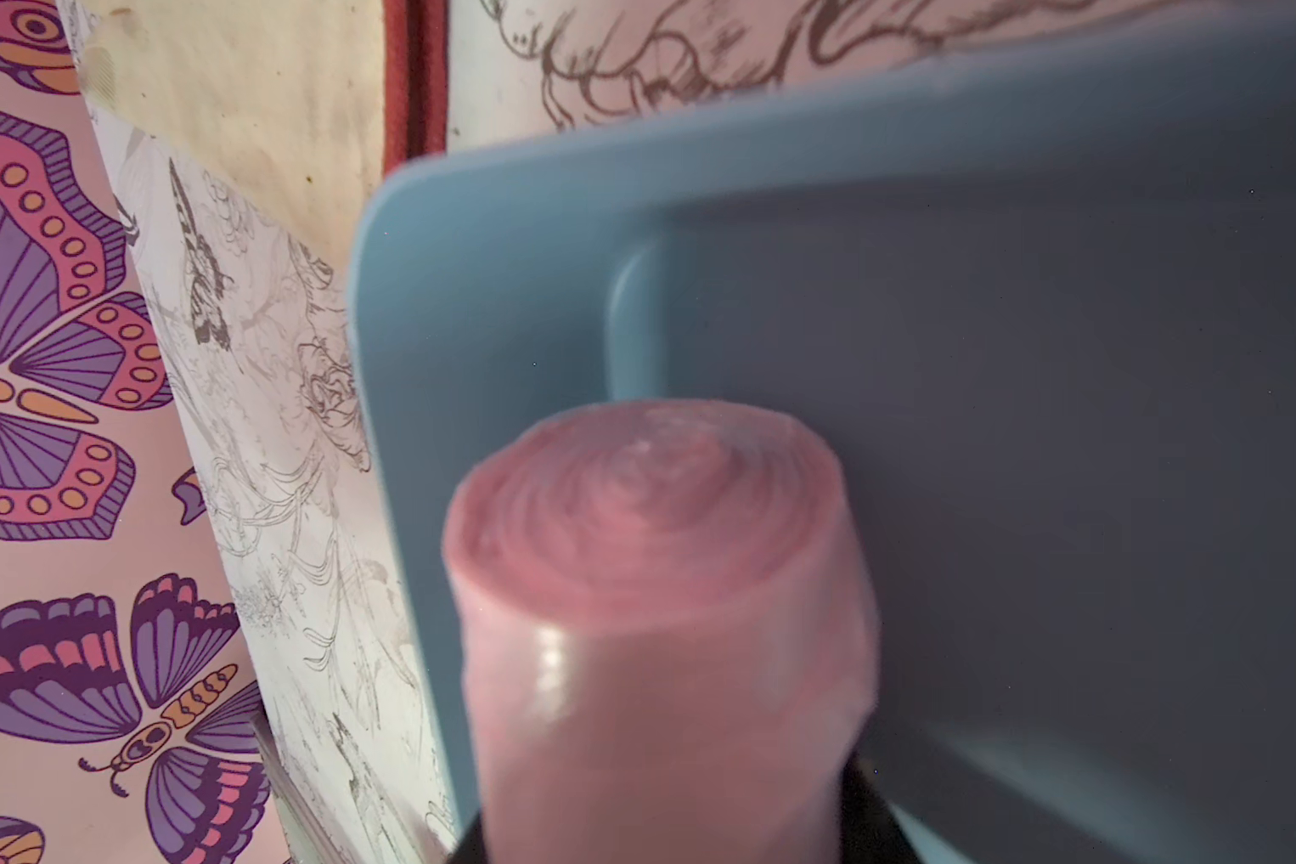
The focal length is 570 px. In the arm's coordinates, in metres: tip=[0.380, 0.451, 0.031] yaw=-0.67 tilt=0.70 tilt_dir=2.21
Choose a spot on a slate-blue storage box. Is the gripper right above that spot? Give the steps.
Slate-blue storage box: pixel (1118, 428)
Spot straight below the gripper: (740, 672)
Offset right in the picture ≈ 0.046 m
Offset up in the picture ≈ 0.056 m
Picture right, in the arm's axes = (cos(yaw), sin(yaw)) = (cos(-0.67), sin(-0.67)) = (0.784, -0.621)
Picture up, in the arm's axes = (-sin(yaw), cos(yaw)) = (0.621, 0.784)
Move = offset right · picture right + offset up · picture up = 0.046 · (0.784, -0.621) + 0.056 · (0.621, 0.784) = (0.071, 0.015) m
Goal = tip + move = (0.380, 0.451) + (0.071, 0.015) = (0.451, 0.466) m
Length of the move = √(0.071² + 0.015²) = 0.073 m
Lined up (within 0.02 m)? 0.073 ≥ 0.02, so no
